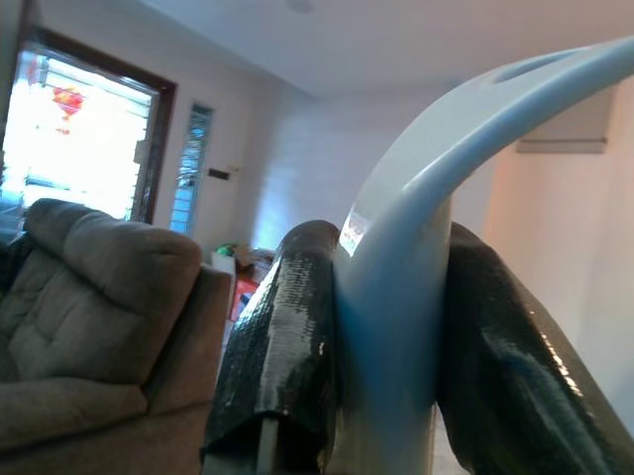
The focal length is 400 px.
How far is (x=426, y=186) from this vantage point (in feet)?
0.20

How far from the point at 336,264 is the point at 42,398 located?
1.06 m

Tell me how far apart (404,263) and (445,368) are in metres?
0.02

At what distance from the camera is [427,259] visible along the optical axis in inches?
2.48

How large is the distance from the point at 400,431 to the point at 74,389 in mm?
1052

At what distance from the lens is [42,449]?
2.756ft

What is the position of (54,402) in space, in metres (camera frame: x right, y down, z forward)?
(-0.564, 0.372, 0.869)

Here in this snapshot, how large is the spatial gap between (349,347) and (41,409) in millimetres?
1041

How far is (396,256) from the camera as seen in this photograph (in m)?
0.06

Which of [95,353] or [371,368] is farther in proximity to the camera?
[95,353]

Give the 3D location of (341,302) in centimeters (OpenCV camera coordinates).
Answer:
(0.4, 1.2, 6.6)

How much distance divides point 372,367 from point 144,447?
108.5 cm

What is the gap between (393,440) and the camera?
0.241 feet

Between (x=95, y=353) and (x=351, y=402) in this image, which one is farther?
(x=95, y=353)

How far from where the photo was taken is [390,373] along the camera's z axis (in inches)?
2.69

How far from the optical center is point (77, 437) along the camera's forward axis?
0.87 m

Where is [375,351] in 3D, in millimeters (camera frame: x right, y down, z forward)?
(10, 20, 67)

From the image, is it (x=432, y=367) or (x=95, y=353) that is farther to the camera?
(x=95, y=353)

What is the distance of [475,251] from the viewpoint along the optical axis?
69 mm

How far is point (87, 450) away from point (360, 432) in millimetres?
1052

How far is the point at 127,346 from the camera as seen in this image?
94.7cm
